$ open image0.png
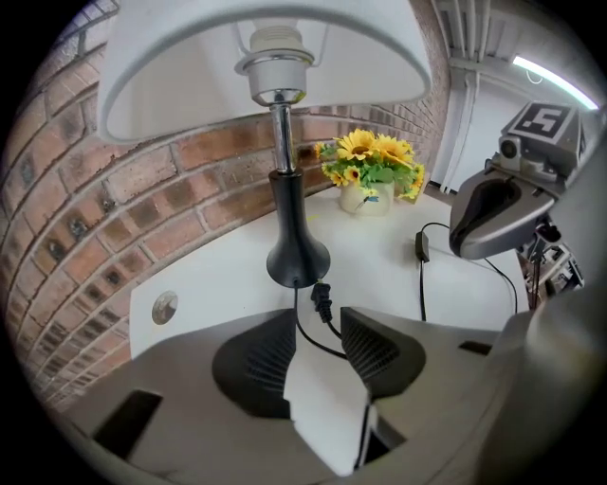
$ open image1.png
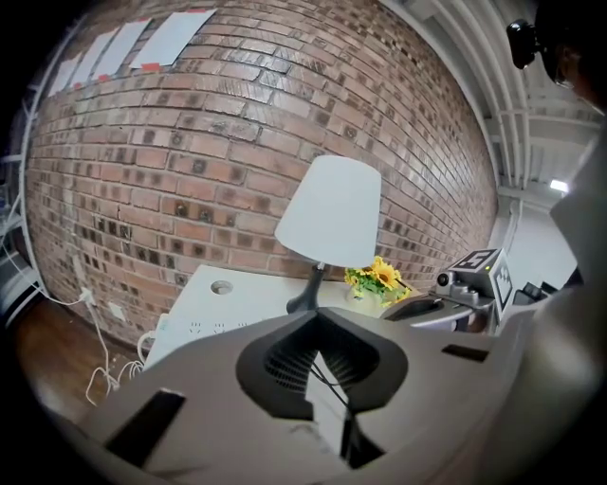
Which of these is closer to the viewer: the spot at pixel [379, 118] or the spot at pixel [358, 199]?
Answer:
The spot at pixel [358, 199], it seems.
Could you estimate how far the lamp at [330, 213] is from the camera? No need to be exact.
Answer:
Depth: 21 centimeters.
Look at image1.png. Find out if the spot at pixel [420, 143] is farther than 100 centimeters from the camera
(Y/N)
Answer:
N.
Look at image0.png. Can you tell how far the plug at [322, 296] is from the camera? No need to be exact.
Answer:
The depth is 15 centimeters.
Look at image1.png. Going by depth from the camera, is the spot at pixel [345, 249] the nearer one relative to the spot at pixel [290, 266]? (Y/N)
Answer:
Y.
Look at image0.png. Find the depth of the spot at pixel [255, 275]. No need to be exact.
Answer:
Its depth is about 20 centimeters.
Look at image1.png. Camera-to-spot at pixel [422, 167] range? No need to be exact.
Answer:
54 centimeters from the camera.
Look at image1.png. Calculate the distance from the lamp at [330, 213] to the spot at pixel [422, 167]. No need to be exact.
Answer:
My estimate is 65 centimeters.
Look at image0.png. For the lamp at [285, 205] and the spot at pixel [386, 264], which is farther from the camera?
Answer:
Looks like the spot at pixel [386, 264].
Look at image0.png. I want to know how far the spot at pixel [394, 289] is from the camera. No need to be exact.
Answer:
About 18 centimeters from the camera.
